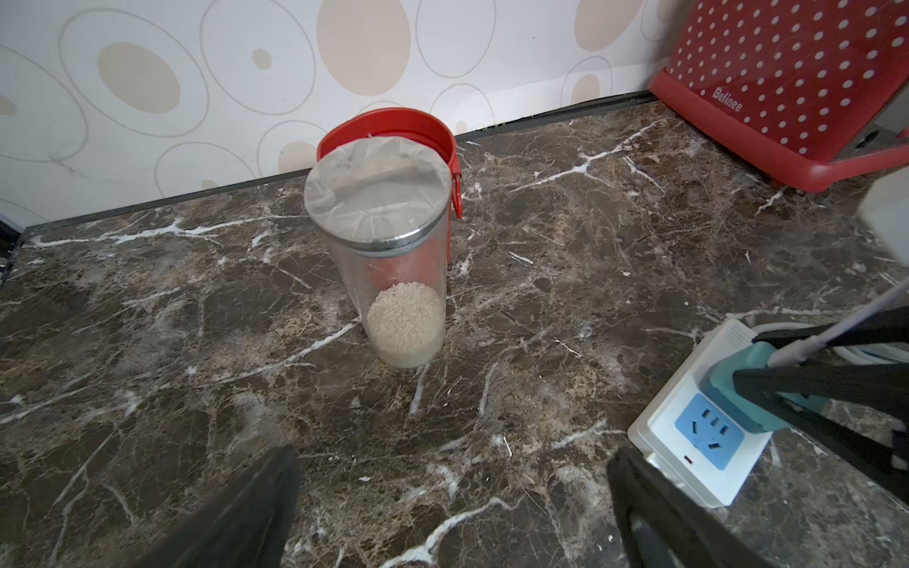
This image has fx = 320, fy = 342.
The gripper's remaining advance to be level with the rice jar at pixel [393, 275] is 8.2 centimeters.
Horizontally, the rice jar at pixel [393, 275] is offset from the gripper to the left.
